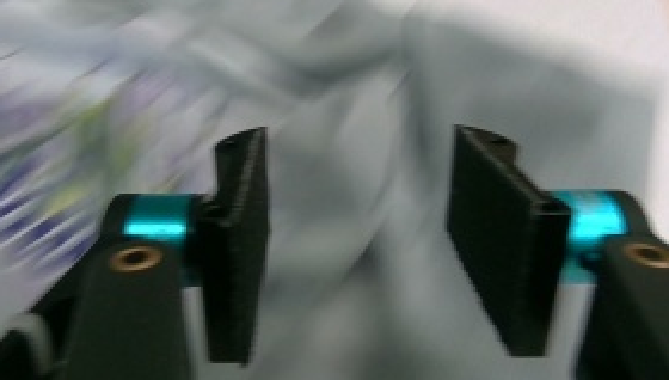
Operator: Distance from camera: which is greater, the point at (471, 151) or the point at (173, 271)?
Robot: That would be the point at (471, 151).
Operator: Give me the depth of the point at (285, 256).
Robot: 6.6 inches or so.
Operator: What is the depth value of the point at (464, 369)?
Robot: About 5.7 inches.
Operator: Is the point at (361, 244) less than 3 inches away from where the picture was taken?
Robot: No
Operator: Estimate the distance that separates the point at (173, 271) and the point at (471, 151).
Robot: I get 2.3 inches.
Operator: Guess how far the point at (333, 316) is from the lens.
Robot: Its depth is about 6.1 inches.
